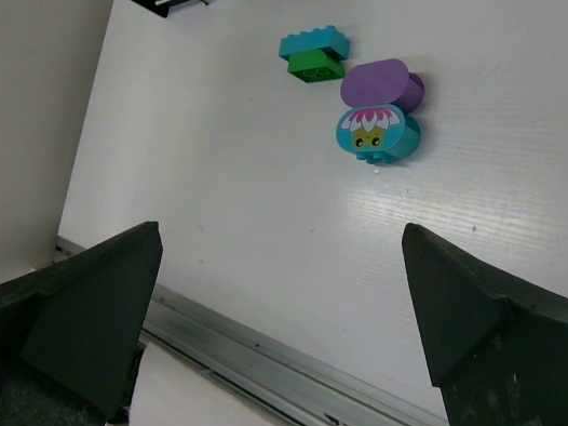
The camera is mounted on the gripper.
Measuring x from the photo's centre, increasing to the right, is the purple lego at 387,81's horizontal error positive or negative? positive
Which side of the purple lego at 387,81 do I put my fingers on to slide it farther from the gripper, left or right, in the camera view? left
